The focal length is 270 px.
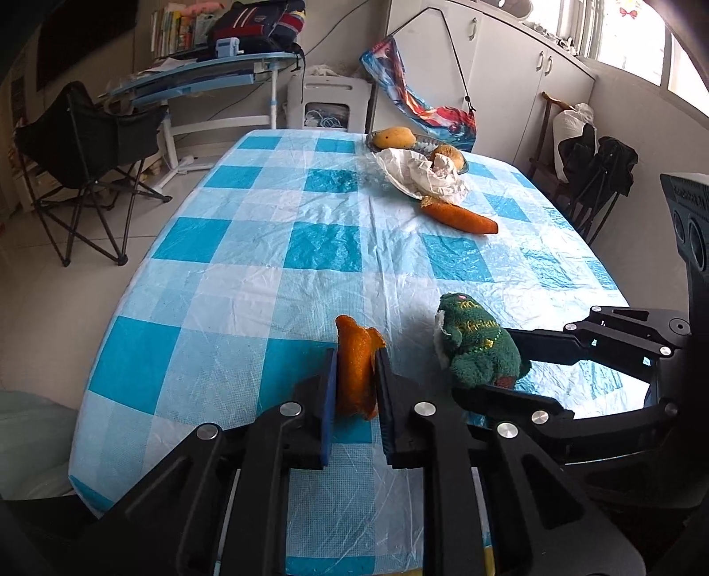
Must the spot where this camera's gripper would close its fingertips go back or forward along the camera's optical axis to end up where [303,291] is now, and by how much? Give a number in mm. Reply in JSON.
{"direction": "forward", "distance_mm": 39}

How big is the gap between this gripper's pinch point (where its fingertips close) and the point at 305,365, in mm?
26

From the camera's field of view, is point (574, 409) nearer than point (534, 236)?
Yes

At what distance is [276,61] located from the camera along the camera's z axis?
710mm

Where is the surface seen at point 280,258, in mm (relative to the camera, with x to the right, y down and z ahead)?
(-51, -21, 188)

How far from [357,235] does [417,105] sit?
1085 mm

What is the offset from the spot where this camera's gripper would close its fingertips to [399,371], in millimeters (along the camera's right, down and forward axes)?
(25, 9, 10)

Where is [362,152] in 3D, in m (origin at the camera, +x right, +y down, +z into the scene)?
(0.013, -0.185, 0.341)

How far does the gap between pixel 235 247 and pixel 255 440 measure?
0.16m

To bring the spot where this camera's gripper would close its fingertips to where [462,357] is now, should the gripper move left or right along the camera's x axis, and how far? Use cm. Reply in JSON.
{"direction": "right", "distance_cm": 5.0}

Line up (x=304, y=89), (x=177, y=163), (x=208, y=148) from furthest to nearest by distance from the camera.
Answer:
(x=208, y=148) → (x=177, y=163) → (x=304, y=89)

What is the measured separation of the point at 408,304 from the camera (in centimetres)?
17.3

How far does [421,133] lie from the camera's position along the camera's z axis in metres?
1.07

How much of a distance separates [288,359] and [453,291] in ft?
0.40

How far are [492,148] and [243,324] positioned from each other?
1466 mm

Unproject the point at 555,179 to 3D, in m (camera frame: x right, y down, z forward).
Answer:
(0.969, -0.521, 0.967)

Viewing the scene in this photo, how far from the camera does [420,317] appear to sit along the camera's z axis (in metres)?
0.17

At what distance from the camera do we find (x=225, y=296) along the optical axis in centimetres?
15.9

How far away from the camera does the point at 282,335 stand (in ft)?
0.48

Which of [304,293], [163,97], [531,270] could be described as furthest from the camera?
[163,97]

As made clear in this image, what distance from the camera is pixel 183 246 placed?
0.18 meters

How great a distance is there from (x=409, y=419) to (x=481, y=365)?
53 millimetres

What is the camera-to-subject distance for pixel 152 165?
1091mm

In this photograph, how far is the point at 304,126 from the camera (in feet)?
3.50

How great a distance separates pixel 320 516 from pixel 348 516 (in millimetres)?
12

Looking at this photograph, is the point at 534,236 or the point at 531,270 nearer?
the point at 531,270

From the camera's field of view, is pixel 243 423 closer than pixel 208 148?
Yes
